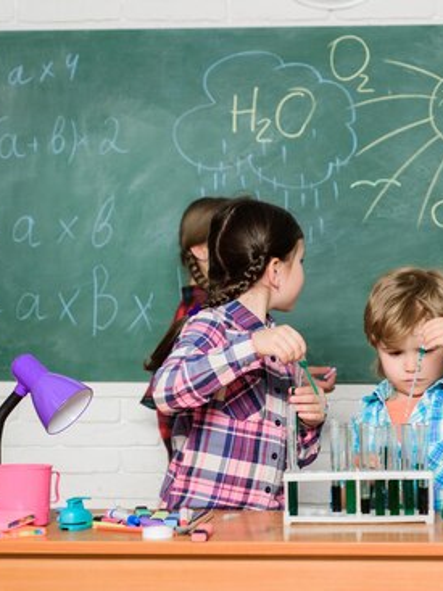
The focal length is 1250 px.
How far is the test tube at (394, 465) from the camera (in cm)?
212.9
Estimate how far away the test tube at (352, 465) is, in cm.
213.3
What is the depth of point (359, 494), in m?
2.090
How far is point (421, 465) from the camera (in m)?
2.131
